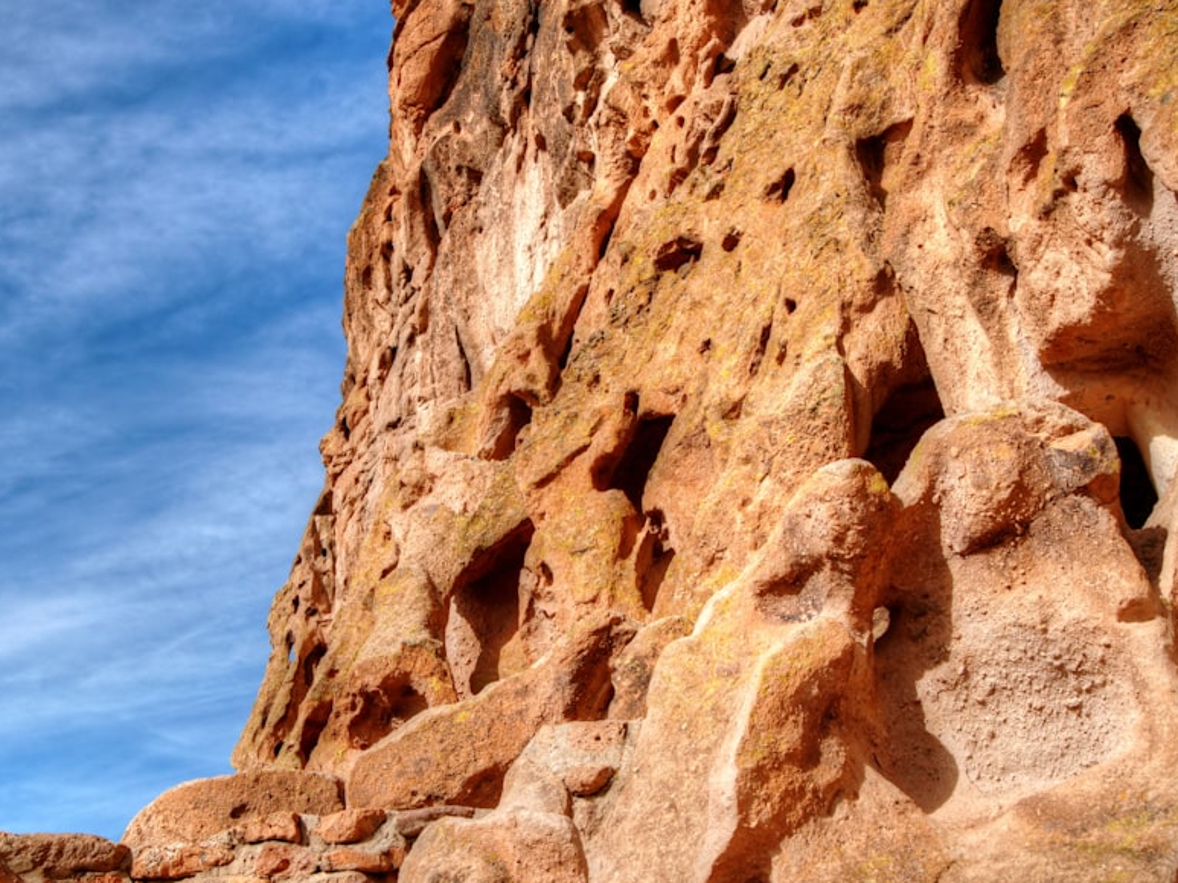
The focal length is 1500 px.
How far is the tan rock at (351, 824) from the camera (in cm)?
675.8
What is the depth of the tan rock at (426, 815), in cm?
684.8
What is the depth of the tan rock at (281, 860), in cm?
666.0
